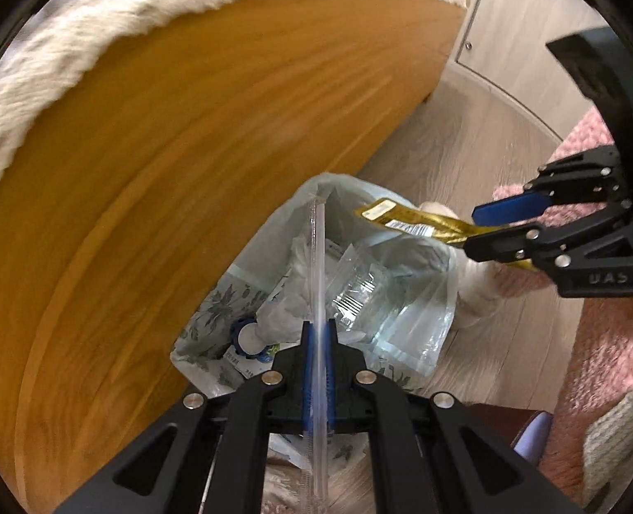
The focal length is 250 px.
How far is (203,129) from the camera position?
106 mm

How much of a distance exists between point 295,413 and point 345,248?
270 mm

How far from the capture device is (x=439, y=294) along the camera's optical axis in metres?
0.24

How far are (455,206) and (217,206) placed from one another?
0.52 metres

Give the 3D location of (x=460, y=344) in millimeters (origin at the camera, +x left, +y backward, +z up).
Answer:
(-267, -395, -161)

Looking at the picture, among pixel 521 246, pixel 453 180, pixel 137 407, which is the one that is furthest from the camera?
pixel 453 180

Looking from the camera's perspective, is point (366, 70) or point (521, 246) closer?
point (521, 246)

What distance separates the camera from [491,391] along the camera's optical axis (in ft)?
1.18

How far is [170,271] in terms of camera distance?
0.484 feet

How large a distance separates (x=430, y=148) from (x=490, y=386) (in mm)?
577

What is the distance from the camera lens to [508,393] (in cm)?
35.4

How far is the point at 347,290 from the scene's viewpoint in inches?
11.24

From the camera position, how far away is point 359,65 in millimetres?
185

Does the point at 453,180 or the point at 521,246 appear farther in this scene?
the point at 453,180

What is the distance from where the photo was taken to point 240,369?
0.29 metres

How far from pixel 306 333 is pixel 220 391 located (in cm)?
14.8

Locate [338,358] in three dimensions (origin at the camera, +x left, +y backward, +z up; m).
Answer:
(-0.008, -0.088, -0.037)

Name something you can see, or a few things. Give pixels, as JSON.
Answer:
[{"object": "clear straw wrapper", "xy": [318, 276]}]
